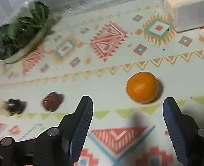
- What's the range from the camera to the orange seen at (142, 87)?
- The depth is 0.174 meters.
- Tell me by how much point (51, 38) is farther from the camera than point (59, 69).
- Just about 0.083 meters.
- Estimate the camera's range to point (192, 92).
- 0.174 meters.
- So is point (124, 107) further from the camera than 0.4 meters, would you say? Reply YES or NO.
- NO
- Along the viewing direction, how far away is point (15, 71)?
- About 0.356 meters.
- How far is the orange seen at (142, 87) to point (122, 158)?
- roughly 0.081 meters
